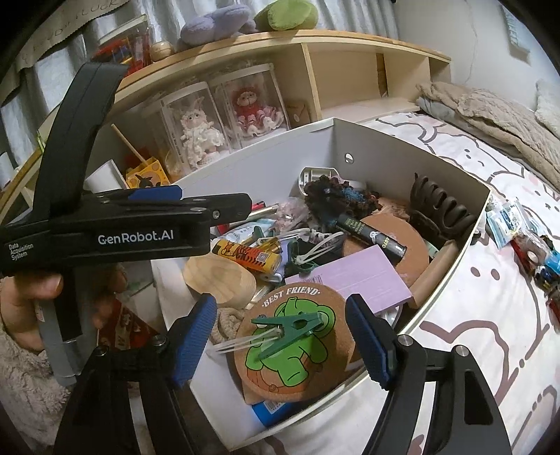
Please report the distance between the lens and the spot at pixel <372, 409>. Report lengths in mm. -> 140 mm
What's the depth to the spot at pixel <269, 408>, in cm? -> 13.0 cm
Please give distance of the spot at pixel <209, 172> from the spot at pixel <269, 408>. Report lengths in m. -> 0.261 m
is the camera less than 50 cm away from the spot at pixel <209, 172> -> yes
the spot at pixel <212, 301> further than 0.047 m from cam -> yes
